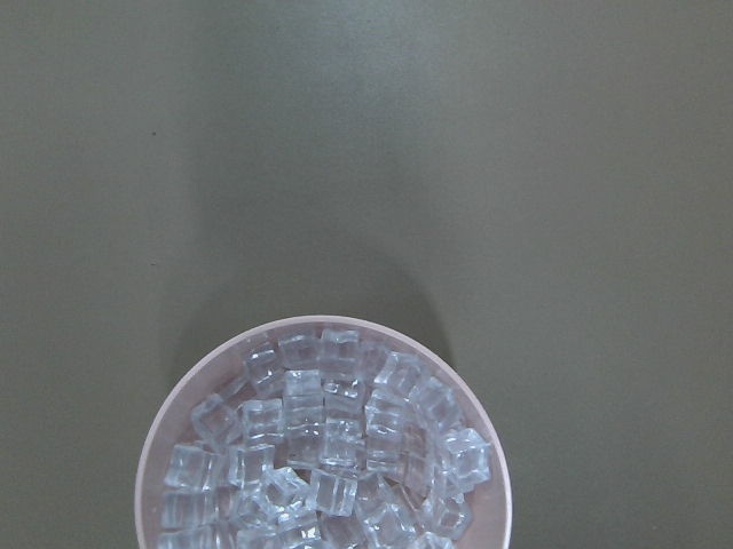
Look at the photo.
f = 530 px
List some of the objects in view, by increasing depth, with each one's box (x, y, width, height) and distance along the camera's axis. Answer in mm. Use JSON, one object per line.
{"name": "clear plastic cube", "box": [441, 428, 50, 64], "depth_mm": 289}
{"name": "pink round bowl", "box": [134, 316, 378, 233], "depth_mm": 291}
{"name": "clear plastic cube", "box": [409, 376, 56, 57], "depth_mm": 304}
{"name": "clear plastic cube", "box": [277, 329, 44, 40], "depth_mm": 305}
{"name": "clear plastic cube", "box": [320, 328, 41, 52], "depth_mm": 308}
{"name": "clear plastic cube", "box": [160, 491, 58, 39], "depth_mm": 308}
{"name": "clear plastic cube", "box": [373, 352, 54, 47], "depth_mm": 309}
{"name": "clear plastic cube", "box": [244, 343, 41, 56], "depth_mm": 311}
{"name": "clear plastic cube", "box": [164, 444, 62, 47], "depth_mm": 312}
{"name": "clear plastic cube", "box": [420, 493, 53, 47], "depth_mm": 317}
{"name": "clear plastic cube", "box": [191, 393, 51, 56], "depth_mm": 320}
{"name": "clear plastic cube", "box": [228, 444, 47, 48], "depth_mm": 321}
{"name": "clear plastic cube", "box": [278, 508, 43, 41], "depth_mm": 323}
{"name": "clear plastic cube", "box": [238, 398, 46, 47], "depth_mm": 323}
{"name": "clear plastic cube", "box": [320, 419, 44, 49], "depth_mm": 324}
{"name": "clear plastic cube", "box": [307, 469, 50, 47], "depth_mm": 325}

